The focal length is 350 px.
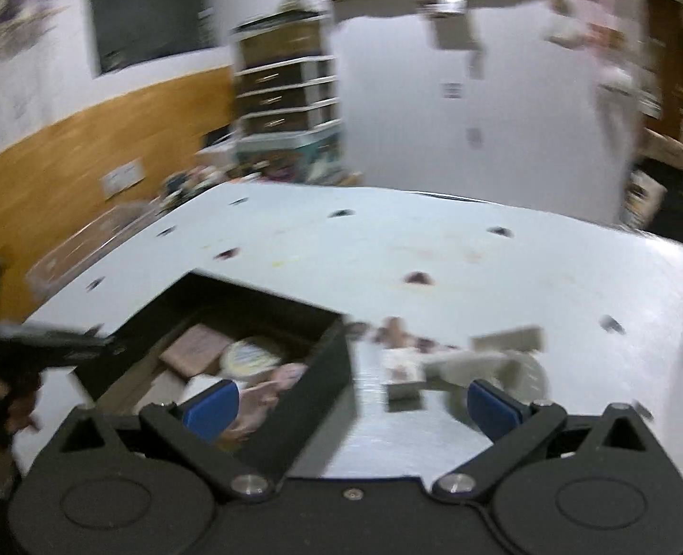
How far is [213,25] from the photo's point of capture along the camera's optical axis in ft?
4.278

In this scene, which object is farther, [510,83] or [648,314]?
[510,83]

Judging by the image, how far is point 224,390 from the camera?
0.369ft

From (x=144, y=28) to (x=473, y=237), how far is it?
152.8 centimetres

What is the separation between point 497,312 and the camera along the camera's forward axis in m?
0.343

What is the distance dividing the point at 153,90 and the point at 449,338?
142.0 centimetres

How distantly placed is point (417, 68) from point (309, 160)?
525 mm

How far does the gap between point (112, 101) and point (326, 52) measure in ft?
2.729

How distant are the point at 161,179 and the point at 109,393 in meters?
1.224

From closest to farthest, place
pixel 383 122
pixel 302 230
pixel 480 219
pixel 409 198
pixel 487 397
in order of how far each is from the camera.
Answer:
pixel 487 397 < pixel 480 219 < pixel 302 230 < pixel 409 198 < pixel 383 122

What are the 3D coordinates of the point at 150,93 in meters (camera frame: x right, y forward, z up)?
(-0.757, 1.113, 0.732)

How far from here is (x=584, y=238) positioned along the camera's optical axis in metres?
0.433

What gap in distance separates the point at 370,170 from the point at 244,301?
1195mm

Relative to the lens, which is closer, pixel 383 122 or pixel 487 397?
pixel 487 397

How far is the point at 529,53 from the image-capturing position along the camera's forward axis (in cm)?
86.5

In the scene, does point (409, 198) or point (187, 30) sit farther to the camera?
point (187, 30)

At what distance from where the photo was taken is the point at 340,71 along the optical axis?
1.236 meters

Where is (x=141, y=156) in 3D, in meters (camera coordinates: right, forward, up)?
(-0.779, 1.159, 0.474)

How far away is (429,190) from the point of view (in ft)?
4.352

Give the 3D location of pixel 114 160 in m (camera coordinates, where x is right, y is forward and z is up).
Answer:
(-0.842, 1.064, 0.442)

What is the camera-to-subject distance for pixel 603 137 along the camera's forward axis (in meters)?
0.878

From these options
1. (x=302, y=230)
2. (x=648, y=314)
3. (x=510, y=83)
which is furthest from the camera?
(x=510, y=83)

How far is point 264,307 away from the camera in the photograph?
31.9 cm
